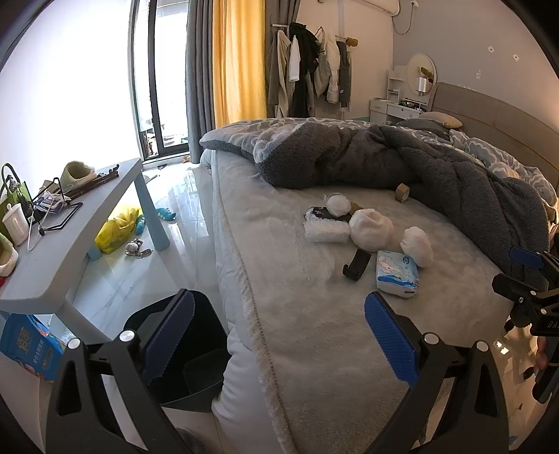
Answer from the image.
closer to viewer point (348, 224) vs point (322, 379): Point (322, 379)
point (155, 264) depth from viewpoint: 86.7 centimetres
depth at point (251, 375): 18.5 centimetres
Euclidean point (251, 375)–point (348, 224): 23.1 centimetres
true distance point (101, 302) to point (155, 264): 33.5 centimetres
